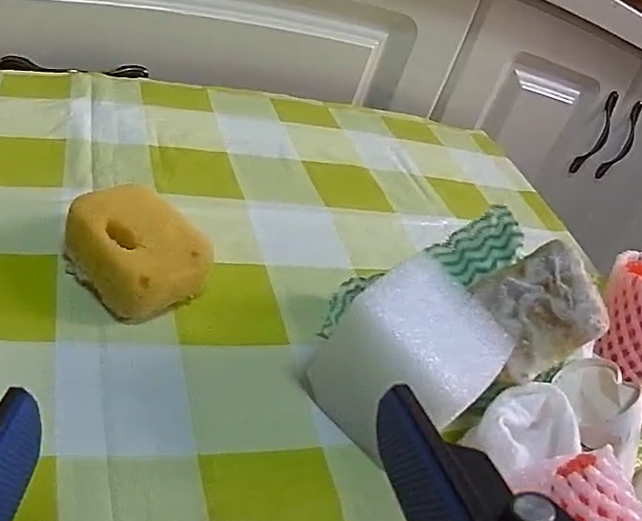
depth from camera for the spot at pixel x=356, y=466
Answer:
24.7 cm
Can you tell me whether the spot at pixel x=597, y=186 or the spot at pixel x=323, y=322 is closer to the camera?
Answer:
the spot at pixel x=323, y=322
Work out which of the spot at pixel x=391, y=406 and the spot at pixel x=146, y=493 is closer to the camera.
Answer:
the spot at pixel x=391, y=406
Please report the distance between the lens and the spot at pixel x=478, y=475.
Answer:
9.3 cm
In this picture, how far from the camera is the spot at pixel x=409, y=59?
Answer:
55.1 cm
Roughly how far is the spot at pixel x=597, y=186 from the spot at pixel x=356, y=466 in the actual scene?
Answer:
71.0 cm
